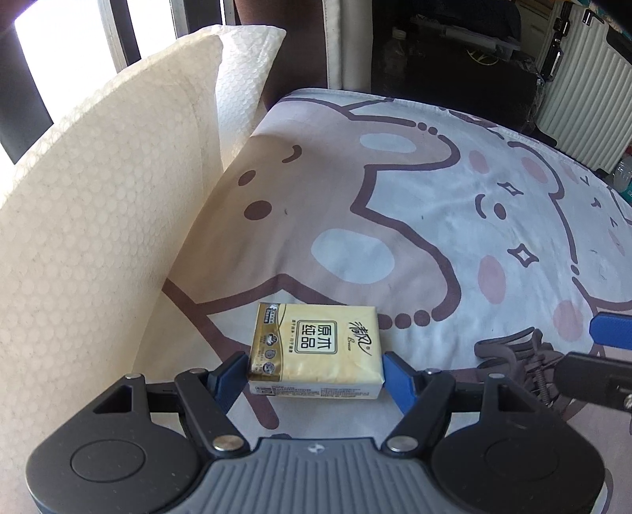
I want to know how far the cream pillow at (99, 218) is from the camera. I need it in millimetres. 126 millimeters.
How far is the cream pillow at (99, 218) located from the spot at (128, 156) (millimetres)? 41 millimeters.
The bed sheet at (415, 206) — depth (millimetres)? 251 millimeters.
